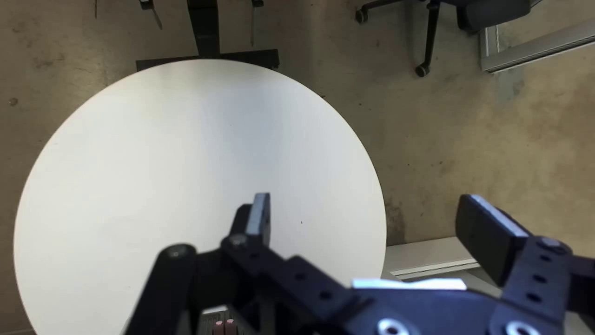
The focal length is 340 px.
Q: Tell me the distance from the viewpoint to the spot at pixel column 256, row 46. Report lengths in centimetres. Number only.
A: 156
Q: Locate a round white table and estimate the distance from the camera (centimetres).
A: column 200, row 163, 82 cm
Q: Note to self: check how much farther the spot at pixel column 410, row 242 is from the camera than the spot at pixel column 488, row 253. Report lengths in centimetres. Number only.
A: 162
